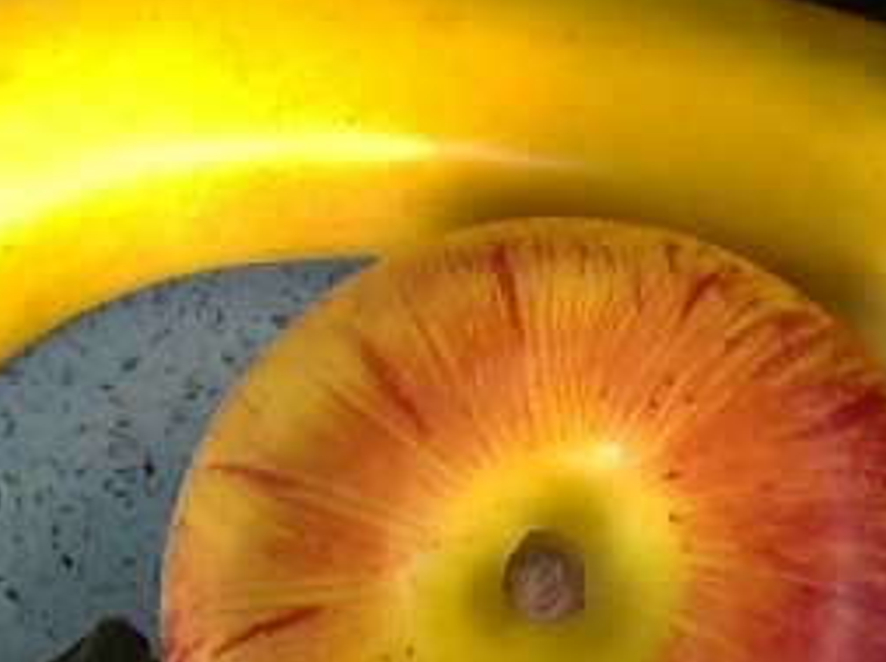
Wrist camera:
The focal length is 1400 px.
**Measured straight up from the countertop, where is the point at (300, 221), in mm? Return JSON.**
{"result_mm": 23}

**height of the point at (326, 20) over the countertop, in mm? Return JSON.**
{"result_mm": 37}

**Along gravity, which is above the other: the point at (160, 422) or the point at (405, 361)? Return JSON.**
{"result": "point at (405, 361)"}

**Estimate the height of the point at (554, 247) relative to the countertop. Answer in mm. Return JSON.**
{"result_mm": 65}

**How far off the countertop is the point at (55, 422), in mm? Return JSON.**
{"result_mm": 0}

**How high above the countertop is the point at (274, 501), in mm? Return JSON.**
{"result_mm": 68}

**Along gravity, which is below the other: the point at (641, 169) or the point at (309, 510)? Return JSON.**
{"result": "point at (641, 169)"}

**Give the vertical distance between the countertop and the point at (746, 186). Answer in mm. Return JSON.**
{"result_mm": 32}

